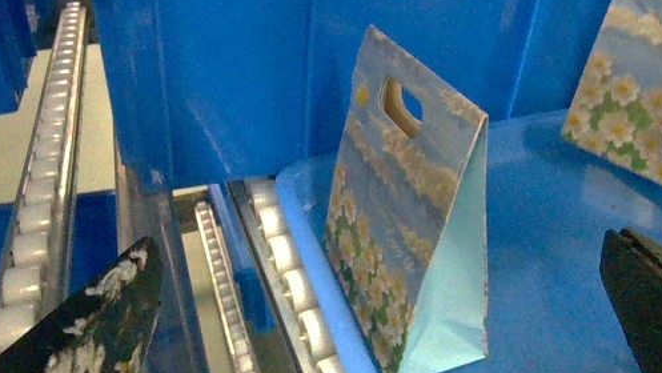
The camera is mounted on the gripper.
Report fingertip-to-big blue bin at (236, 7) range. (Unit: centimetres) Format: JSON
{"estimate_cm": 27.3}
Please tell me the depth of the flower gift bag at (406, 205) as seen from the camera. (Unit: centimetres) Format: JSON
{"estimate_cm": 25.8}
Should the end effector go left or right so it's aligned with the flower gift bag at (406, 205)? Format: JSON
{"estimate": "right"}
